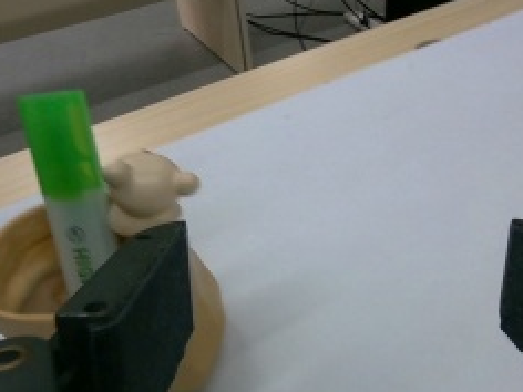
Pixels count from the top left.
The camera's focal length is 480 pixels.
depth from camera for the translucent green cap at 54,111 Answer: approximately 6.8 in
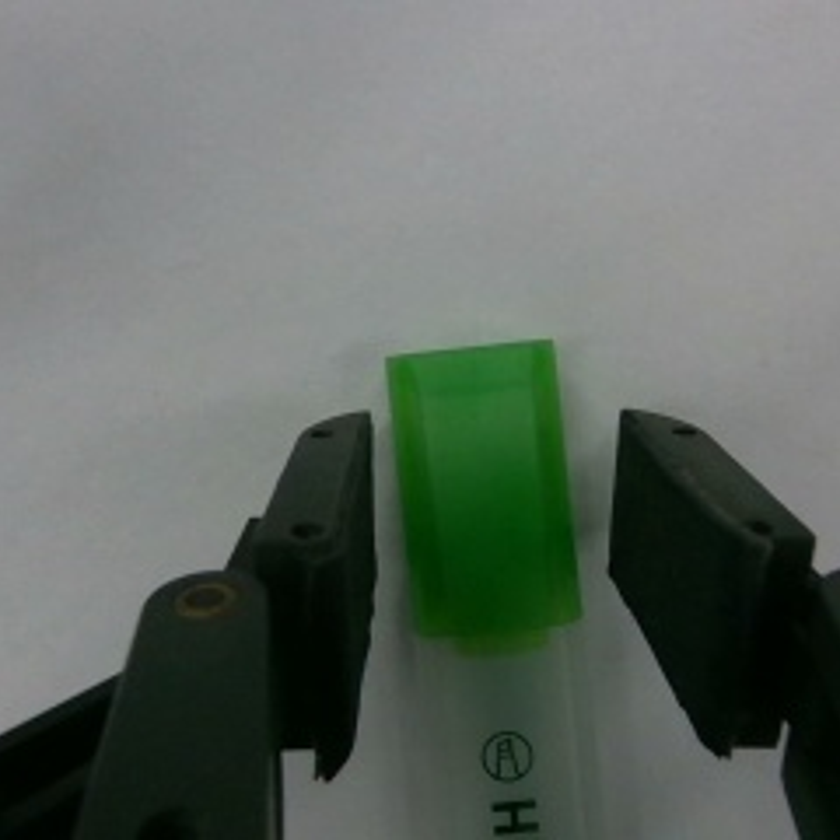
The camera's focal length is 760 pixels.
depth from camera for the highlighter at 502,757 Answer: approximately 4.6 in
